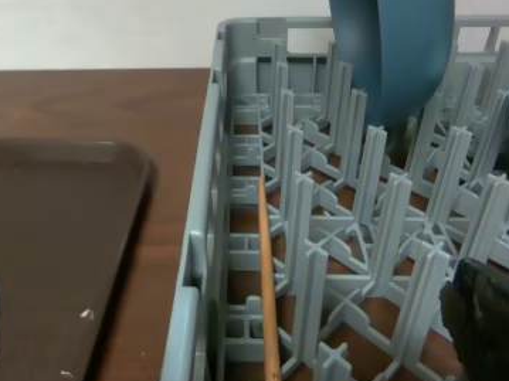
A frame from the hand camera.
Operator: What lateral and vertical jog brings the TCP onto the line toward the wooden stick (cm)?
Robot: Right by 3.0 cm / down by 12.9 cm
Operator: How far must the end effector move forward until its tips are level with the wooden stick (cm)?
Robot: About 11.7 cm
